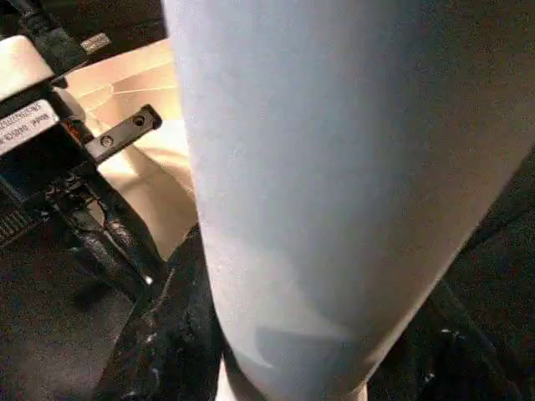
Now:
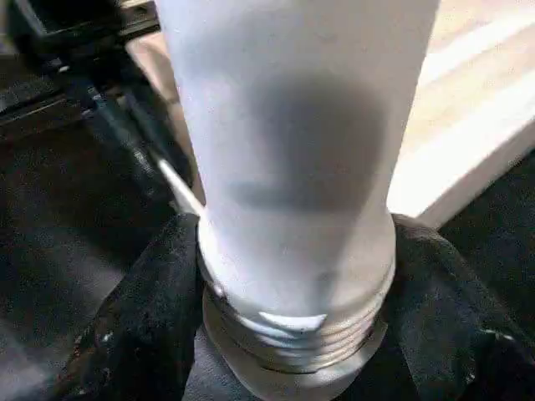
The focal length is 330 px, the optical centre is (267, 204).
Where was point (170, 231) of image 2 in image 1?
on the gripper
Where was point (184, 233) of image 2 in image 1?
on the gripper
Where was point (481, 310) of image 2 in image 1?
on the gripper
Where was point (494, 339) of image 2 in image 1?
on the gripper
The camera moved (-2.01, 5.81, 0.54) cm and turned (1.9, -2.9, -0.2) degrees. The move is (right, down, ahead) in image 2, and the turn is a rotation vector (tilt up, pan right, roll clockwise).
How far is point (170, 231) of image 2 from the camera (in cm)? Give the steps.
Match in image 1: it moves with the camera, so can't triangulate
Depth ≈ 8.6 cm
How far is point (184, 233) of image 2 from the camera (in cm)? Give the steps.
Match in image 1: it moves with the camera, so can't triangulate
Depth ≈ 8.6 cm
